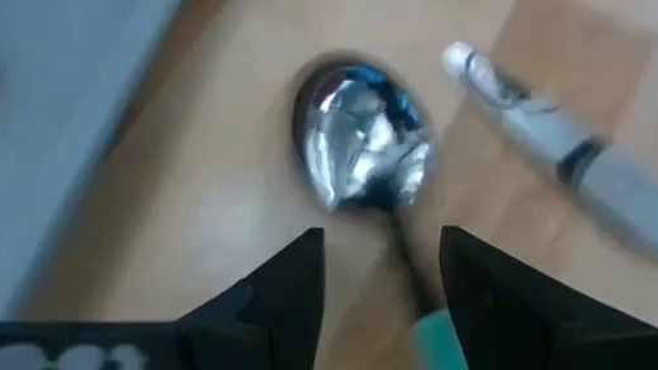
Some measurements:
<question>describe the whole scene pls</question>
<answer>The wrist camera looks down at a light wooden surface with a reflective spoon near the middle, its handle running down between two black gripper fingers. A white, pen-like object with dark markings is at the upper right, and a blurry blue-grey flat edge fills the left side. The image is somewhat blurred.</answer>
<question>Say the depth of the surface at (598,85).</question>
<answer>About 13.3 cm</answer>
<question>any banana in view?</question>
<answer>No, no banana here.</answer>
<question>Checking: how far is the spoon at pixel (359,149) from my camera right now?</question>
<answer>About 12.1 cm</answer>
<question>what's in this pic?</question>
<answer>A shiny metal spoon with a teal handle end lies on a light wood surface, with a white pen-like object beside it and dark gripper fingers in the foreground.</answer>
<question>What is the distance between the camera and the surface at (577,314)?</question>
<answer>About 6.1 cm</answer>
